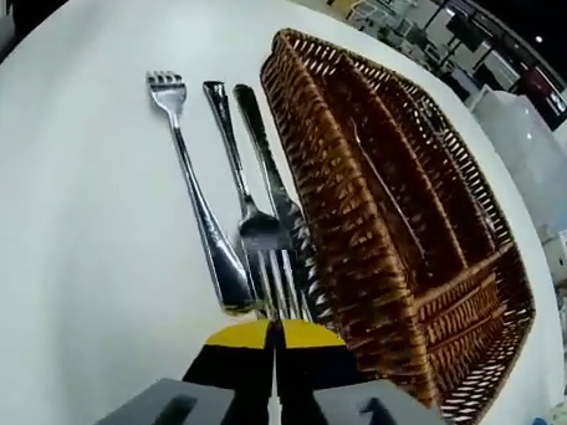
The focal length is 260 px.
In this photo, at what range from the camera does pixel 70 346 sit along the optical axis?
0.119 meters

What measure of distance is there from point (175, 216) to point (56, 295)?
0.406ft

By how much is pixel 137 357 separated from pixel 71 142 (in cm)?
22.6

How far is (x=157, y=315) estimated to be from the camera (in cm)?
16.0

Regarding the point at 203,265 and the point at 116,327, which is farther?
the point at 203,265

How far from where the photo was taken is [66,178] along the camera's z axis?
18.5 cm

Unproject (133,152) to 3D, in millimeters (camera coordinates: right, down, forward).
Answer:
(-151, -60, 228)

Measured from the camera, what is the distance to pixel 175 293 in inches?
6.83

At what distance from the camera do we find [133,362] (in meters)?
0.135

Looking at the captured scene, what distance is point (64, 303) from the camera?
0.133 metres

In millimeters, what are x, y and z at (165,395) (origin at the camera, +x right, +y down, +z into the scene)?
(-31, 50, 52)

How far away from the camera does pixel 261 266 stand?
20.5 cm

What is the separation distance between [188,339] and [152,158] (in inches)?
6.81

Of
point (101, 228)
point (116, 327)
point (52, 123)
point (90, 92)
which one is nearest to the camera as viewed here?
point (116, 327)

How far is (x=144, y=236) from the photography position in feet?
0.618

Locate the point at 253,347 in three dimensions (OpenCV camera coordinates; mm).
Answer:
(-10, 49, 85)

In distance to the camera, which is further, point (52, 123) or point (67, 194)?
point (52, 123)

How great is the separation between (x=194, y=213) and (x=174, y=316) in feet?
0.296

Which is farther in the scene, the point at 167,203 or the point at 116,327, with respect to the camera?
the point at 167,203

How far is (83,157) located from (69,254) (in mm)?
107

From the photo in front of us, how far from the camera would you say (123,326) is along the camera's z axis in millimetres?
146

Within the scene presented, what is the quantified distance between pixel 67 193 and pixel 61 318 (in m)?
0.115

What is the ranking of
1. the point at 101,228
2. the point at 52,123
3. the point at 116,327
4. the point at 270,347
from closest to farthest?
1. the point at 270,347
2. the point at 116,327
3. the point at 101,228
4. the point at 52,123
